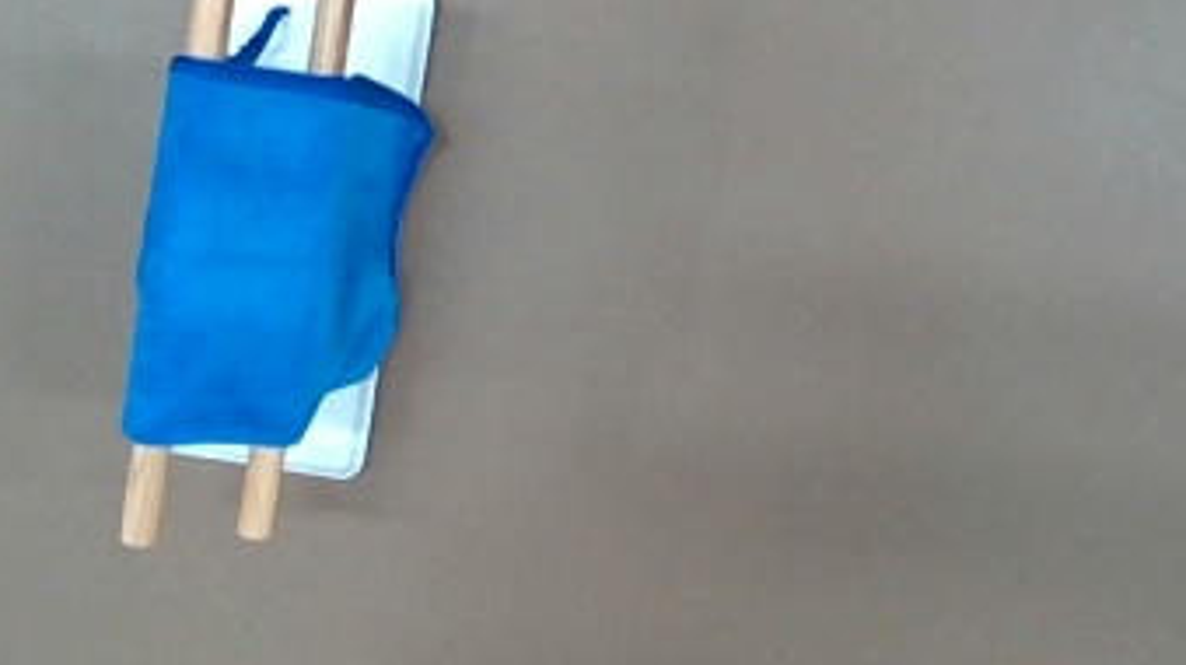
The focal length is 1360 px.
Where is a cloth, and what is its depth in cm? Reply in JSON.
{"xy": [285, 169], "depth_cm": 52.7}
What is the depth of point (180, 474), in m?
0.67
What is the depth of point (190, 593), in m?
0.67
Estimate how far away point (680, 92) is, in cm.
65.3
